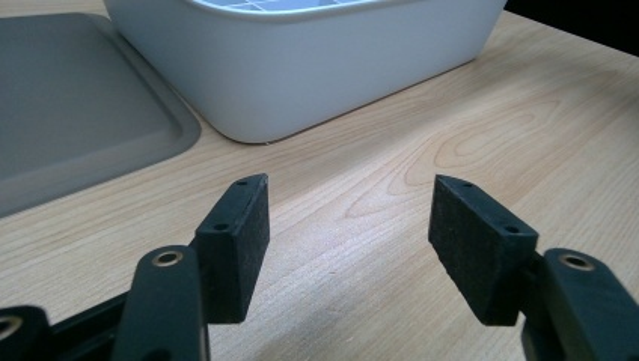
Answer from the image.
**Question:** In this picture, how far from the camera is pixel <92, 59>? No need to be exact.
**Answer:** 9 in

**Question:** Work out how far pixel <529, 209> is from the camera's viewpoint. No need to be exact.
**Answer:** 7 in

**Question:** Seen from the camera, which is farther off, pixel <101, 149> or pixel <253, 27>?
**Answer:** Pixel <101, 149>

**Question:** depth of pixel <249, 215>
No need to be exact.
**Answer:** 3 in

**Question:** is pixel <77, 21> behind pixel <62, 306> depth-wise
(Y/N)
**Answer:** Y

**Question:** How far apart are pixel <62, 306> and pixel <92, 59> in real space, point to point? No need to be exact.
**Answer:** 8 in

